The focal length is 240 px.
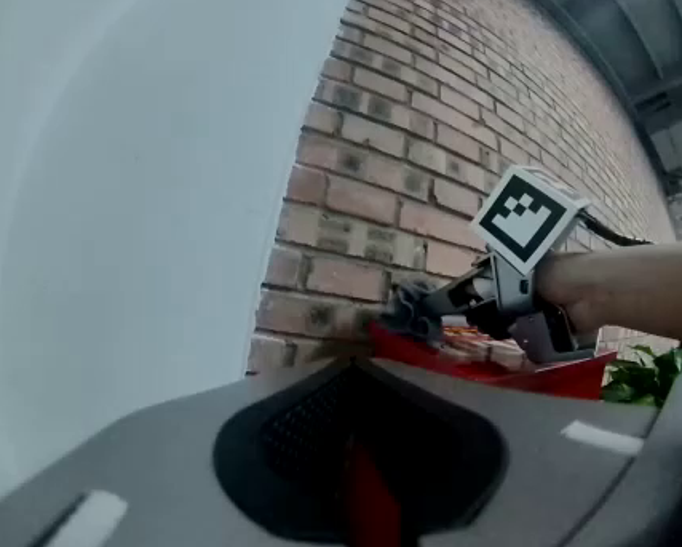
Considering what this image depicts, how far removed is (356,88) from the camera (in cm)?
34.8

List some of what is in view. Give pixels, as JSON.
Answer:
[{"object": "white wall", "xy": [79, 151]}]

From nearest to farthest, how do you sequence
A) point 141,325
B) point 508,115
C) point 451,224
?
1. point 141,325
2. point 451,224
3. point 508,115

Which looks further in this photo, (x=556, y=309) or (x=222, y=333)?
(x=222, y=333)

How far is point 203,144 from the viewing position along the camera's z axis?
266mm

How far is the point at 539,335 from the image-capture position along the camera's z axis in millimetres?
174

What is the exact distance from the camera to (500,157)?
0.440 meters

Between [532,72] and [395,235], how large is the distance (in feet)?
2.950

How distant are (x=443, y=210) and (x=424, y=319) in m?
0.222

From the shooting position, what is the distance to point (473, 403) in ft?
0.217

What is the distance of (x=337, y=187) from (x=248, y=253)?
0.519 feet

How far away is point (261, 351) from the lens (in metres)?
0.313

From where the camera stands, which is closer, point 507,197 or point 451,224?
point 507,197

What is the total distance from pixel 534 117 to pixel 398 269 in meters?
0.674

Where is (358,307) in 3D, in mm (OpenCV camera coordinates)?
(25, 50, 349)

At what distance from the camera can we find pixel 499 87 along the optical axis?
0.461 m

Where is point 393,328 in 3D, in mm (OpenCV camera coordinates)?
(61, 65, 278)

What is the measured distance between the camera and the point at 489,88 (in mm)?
447
